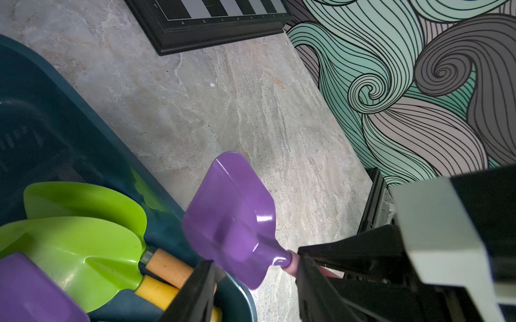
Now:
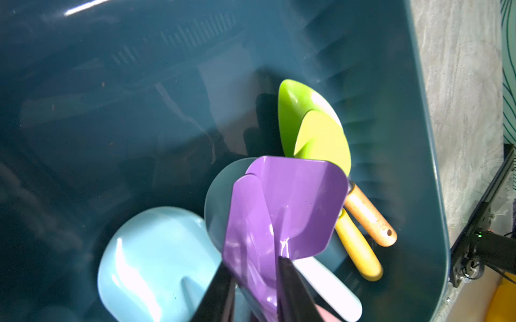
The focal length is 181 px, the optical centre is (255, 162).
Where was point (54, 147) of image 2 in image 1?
out of view
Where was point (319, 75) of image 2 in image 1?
[99, 167]
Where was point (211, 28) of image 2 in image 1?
out of view
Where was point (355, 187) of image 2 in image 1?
[156, 252]
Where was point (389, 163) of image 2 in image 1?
[173, 225]
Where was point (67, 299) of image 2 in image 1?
out of view
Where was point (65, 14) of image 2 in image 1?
out of view
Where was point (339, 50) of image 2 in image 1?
[97, 149]
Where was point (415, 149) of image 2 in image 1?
[169, 212]
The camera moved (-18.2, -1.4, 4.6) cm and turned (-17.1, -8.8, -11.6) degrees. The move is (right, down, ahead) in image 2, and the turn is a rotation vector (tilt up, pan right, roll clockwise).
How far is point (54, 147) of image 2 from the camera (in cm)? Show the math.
Same point in image 1: out of view, so can't triangulate
Depth ~ 9.6 cm
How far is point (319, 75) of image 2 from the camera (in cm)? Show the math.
Same point in image 1: (99, 167)
Lens distortion: small
Corrected for the turn = (99, 167) rotated by (17.1, 8.8, 11.6) degrees = (142, 87)
Shift in x = 142 - 319 = -177 px
Pixels from centre = 142 - 255 = -113 px
Depth = (focal length * move right - pixels from centre * move ahead) / shift = (181 * (-18.2) - (-113) * 4.6) / (-177) = (-3294.2 - (-519.8)) / (-177) = -2774.4 / (-177) = 15.7 cm
